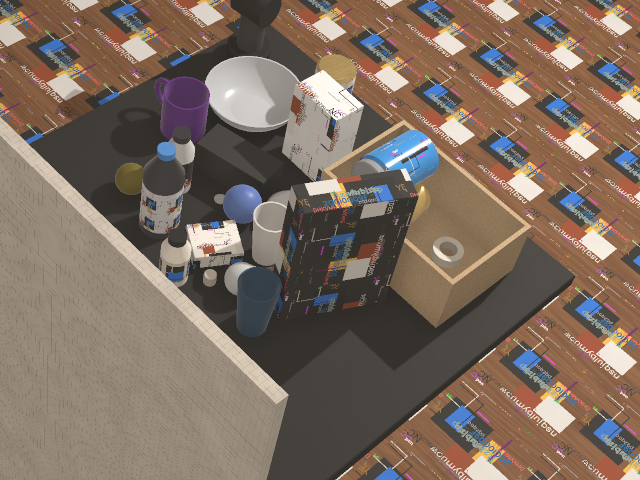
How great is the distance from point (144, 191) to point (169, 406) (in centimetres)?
48.8

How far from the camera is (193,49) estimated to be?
11.438 feet

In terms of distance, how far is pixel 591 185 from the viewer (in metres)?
3.40

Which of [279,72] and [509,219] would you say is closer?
[509,219]

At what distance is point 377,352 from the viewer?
2.14m

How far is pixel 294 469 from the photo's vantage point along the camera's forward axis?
78.10 inches

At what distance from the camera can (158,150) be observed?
208.8 centimetres

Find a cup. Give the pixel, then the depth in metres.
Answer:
(256, 299), 2.124 metres

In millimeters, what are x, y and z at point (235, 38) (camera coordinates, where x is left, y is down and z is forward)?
(160, -381, 2500)

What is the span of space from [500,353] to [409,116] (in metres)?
0.75

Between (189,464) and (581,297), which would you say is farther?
(581,297)

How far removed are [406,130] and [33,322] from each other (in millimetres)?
738

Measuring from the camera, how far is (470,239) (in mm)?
2321

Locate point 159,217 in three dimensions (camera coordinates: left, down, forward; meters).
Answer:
(0.264, -0.037, 2.172)

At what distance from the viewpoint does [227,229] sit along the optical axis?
221.5 centimetres

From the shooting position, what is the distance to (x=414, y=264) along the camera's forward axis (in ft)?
7.05

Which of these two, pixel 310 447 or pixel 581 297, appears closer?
pixel 310 447

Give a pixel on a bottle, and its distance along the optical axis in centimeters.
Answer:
(162, 193), 212.5 centimeters

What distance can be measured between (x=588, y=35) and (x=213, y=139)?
5.939ft
